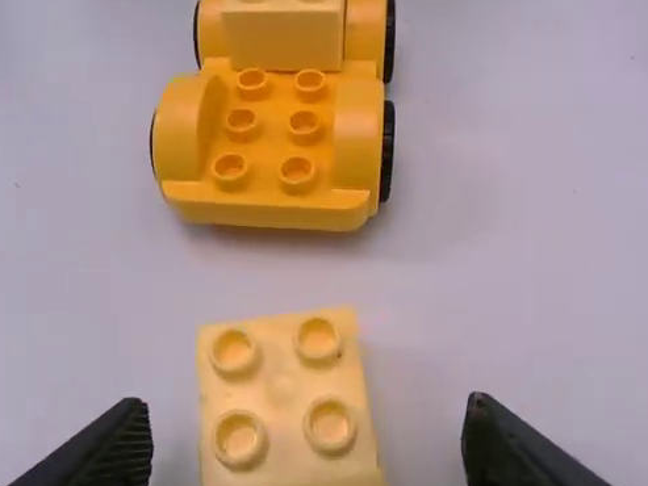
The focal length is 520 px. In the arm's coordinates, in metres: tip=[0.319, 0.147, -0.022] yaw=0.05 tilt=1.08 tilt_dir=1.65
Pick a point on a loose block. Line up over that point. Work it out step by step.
Loose block: at (287, 386)
Spot straight below the gripper: (305, 424)
Offset right in the picture ≈ -0.003 m
Offset up in the picture ≈ 0.006 m
Picture right, in the arm's axes = (cos(yaw), sin(yaw)) = (cos(0.05), sin(0.05)) = (0.999, 0.050)
Picture up, in the arm's axes = (-sin(yaw), cos(yaw)) = (-0.050, 0.999)
Move = offset right · picture right + offset up · picture up = -0.003 · (0.999, 0.050) + 0.006 · (-0.050, 0.999) = (-0.003, 0.006) m
Goal = tip + move = (0.319, 0.147) + (-0.003, 0.006) = (0.316, 0.153) m
Distance to move = √((-0.003)² + 0.006²) = 0.007 m
Lined up already (within 0.02 m)? 0.007 < 0.02, so yes
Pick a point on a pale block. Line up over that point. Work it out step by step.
Pale block: at (284, 25)
Spot straight below the gripper: (305, 424)
Offset right in the picture ≈ -0.004 m
Offset up in the picture ≈ 0.098 m
Picture right, in the arm's axes = (cos(yaw), sin(yaw)) = (cos(0.05), sin(0.05)) = (0.999, 0.050)
Picture up, in the arm's axes = (-sin(yaw), cos(yaw)) = (-0.050, 0.999)
Move = offset right · picture right + offset up · picture up = -0.004 · (0.999, 0.050) + 0.098 · (-0.050, 0.999) = (-0.009, 0.098) m
Goal = tip + move = (0.319, 0.147) + (-0.009, 0.098) = (0.310, 0.245) m
Distance to move = √((-0.009)² + 0.098²) = 0.098 m
Lined up already (within 0.02 m)? 0.098 ≥ 0.02, so no
